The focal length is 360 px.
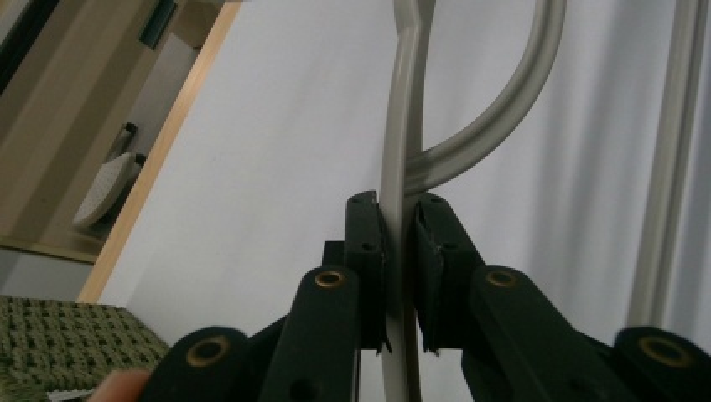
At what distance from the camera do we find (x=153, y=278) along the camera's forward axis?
352 millimetres

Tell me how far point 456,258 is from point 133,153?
1949mm

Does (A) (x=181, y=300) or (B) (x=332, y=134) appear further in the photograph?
(A) (x=181, y=300)

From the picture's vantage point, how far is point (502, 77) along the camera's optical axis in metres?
0.233

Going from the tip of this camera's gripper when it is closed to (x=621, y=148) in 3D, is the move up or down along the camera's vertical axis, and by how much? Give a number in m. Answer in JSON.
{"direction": "up", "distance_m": 0.033}

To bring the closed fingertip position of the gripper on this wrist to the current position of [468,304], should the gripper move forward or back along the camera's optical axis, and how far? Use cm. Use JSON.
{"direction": "back", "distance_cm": 3.9}

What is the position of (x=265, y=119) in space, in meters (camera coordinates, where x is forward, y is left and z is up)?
(0.351, 0.086, 0.078)

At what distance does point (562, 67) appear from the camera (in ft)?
0.702

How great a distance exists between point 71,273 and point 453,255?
148.6cm

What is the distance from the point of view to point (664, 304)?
14.9cm

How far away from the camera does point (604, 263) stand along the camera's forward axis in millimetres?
169

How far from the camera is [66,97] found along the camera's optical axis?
1161 mm

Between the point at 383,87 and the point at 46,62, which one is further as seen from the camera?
the point at 46,62

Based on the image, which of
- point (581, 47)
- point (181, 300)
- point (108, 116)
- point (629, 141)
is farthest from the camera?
point (108, 116)

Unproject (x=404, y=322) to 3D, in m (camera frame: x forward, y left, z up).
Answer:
(0.090, -0.013, -0.031)

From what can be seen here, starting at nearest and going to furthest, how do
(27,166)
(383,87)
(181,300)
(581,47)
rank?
(581,47) < (383,87) < (181,300) < (27,166)

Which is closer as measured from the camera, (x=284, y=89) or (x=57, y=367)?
(x=57, y=367)

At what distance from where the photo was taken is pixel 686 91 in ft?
0.578

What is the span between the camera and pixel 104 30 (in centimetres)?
122.8

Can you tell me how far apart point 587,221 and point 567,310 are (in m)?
0.045

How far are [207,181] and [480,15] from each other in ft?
0.936

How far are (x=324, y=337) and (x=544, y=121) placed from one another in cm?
20.0

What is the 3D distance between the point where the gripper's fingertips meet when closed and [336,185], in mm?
164

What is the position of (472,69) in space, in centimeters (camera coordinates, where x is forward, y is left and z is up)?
(24.7, -8.0, 8.9)

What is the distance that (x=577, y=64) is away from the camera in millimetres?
210

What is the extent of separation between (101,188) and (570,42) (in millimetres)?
1902

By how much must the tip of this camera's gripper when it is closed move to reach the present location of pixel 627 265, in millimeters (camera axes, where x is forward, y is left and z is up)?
(52, -114, -23)
